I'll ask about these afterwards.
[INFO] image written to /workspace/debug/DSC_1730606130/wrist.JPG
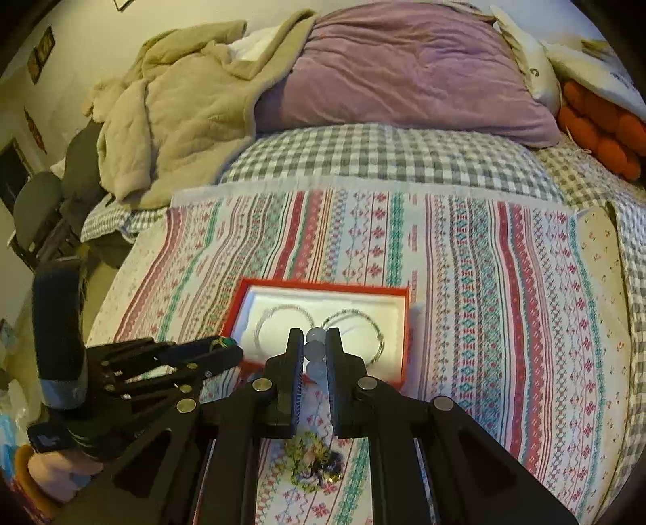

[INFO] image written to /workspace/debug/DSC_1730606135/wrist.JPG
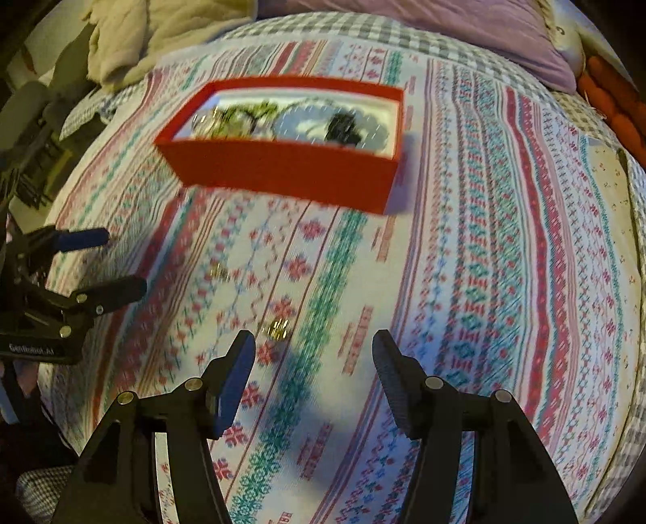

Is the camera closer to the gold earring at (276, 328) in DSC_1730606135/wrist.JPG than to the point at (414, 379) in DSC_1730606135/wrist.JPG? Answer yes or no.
no
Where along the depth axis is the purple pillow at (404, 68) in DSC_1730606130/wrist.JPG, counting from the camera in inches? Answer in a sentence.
The purple pillow at (404, 68) in DSC_1730606130/wrist.JPG is at a depth of 16.7in.
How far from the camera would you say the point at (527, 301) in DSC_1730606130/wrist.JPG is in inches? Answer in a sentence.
The depth of the point at (527, 301) in DSC_1730606130/wrist.JPG is 9.5in.
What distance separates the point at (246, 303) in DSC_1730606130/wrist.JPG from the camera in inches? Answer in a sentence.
From the lens, the point at (246, 303) in DSC_1730606130/wrist.JPG is about 11.4in away.
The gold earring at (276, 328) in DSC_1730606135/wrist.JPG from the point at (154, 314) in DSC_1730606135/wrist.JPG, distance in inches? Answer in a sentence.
The distance separating the gold earring at (276, 328) in DSC_1730606135/wrist.JPG and the point at (154, 314) in DSC_1730606135/wrist.JPG is roughly 4.1in.
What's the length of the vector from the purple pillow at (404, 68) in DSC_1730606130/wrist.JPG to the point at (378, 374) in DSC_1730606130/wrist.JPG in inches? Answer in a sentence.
From the purple pillow at (404, 68) in DSC_1730606130/wrist.JPG to the point at (378, 374) in DSC_1730606130/wrist.JPG it is 25.6in.
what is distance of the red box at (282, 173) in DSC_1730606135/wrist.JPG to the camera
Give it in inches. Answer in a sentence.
The red box at (282, 173) in DSC_1730606135/wrist.JPG sits 6.5in from the camera.
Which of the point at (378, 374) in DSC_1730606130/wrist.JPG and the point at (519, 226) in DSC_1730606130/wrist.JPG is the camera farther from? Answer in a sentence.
Between the point at (378, 374) in DSC_1730606130/wrist.JPG and the point at (519, 226) in DSC_1730606130/wrist.JPG, the greater distance from the camera belongs to the point at (519, 226) in DSC_1730606130/wrist.JPG.
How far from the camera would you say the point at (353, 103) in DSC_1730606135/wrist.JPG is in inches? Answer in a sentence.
The range from the camera to the point at (353, 103) in DSC_1730606135/wrist.JPG is 6.8in.
